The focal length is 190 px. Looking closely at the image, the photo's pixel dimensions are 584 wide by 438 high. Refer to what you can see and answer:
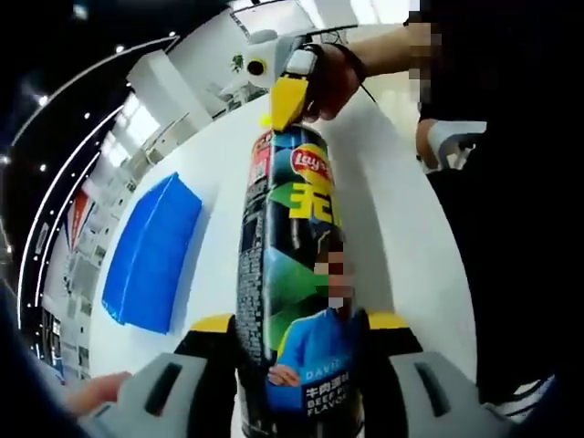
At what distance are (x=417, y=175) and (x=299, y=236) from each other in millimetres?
147

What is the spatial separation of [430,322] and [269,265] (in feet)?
0.38

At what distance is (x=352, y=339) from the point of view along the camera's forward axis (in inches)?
3.01

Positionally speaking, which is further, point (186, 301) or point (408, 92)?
point (408, 92)

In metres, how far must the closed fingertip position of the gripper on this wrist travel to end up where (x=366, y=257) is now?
0.06

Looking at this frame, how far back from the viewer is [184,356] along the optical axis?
5.4 centimetres

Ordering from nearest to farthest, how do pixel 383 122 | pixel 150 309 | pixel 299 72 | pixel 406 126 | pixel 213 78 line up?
pixel 299 72
pixel 150 309
pixel 383 122
pixel 406 126
pixel 213 78

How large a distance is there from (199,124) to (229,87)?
2.28 m

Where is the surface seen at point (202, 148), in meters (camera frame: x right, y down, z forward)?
(-0.297, -0.224, 0.504)

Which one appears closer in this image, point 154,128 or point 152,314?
point 152,314

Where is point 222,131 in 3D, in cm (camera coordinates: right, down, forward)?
(-23.3, -27.1, 50.4)

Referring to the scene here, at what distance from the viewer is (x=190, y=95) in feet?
10.11

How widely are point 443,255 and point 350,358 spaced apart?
105 millimetres

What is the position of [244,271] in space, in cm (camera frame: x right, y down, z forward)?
(-2.9, 2.6, 9.6)

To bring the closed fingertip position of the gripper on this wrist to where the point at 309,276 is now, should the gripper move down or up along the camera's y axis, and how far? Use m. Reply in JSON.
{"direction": "up", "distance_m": 0.026}

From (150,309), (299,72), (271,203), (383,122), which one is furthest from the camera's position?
(383,122)

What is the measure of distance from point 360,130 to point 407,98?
215.4 centimetres

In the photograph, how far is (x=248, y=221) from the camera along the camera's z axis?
0.357 feet

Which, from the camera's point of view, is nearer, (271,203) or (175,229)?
(271,203)

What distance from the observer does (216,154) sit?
0.40 m

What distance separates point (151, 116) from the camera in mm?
2967

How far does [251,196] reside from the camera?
0.12m

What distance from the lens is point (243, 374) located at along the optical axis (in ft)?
0.22

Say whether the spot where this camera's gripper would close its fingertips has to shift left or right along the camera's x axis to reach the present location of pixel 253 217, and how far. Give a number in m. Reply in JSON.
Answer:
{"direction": "left", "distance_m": 0.024}

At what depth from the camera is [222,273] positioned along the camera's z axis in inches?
7.73

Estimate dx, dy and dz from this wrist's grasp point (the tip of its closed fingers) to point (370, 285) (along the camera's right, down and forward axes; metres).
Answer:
(0.056, -0.003, 0.007)
